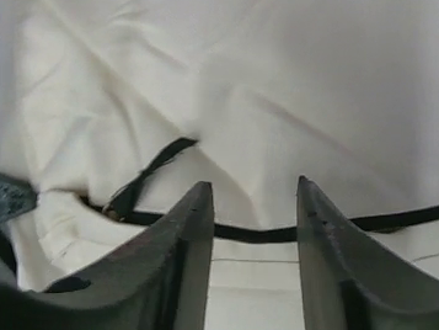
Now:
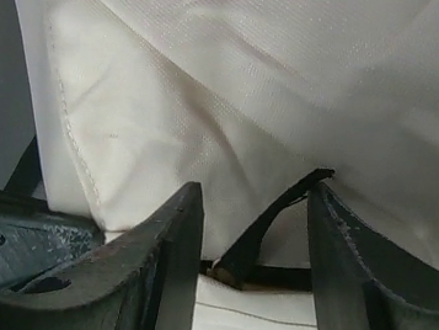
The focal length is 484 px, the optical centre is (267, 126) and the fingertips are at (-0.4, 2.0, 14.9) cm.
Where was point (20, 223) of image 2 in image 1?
out of view
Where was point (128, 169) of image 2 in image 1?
[60, 141]
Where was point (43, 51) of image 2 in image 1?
[11, 51]
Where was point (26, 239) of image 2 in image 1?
out of view
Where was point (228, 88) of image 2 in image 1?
[132, 75]
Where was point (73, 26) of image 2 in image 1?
[35, 33]
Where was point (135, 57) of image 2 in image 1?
[75, 55]
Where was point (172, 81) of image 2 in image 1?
[97, 71]
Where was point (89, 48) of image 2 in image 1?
[44, 49]
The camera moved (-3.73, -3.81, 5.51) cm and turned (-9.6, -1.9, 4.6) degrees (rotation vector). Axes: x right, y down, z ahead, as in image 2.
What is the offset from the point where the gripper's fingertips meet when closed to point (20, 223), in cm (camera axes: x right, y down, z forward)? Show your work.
In image 1: out of view, so can't triangulate
Estimated depth: about 17.9 cm
Right of the camera: about -9.3 cm
Down from the camera: about 3.6 cm
From the fingertips = (right, down, depth) - fingertips = (-9.3, 3.6, 17.9) - (-0.4, 2.0, 14.9) = (-8.9, 1.6, 3.0) cm
Would closing now pinch that exact spot? no
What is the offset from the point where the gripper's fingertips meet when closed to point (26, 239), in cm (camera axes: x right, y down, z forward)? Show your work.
In image 1: out of view, so can't triangulate
Estimated depth: about 18.2 cm
Right of the camera = (x - centre x) * depth / focal length = (26 - 267) * 18.2 / 484 = -9.1 cm
Down from the camera = (y - centre y) * depth / focal length = (239 - 126) * 18.2 / 484 = 4.2 cm
From the fingertips = (right, down, depth) - fingertips = (-9.1, 4.2, 18.2) - (-0.4, 2.0, 14.9) = (-8.7, 2.2, 3.3) cm
Would closing now pinch that exact spot? no
